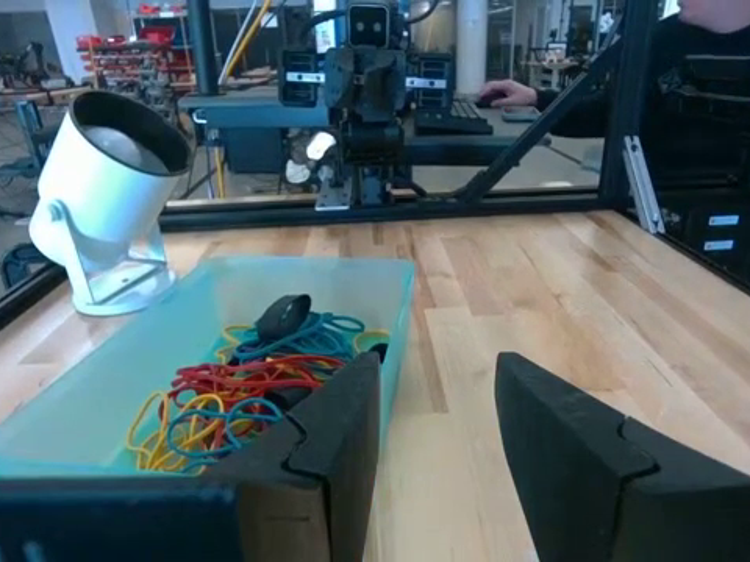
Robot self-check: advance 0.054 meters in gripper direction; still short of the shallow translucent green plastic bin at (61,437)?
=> yep
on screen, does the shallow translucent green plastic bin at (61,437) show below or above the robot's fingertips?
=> below
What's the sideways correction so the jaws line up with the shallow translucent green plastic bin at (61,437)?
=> left: 0.183 meters
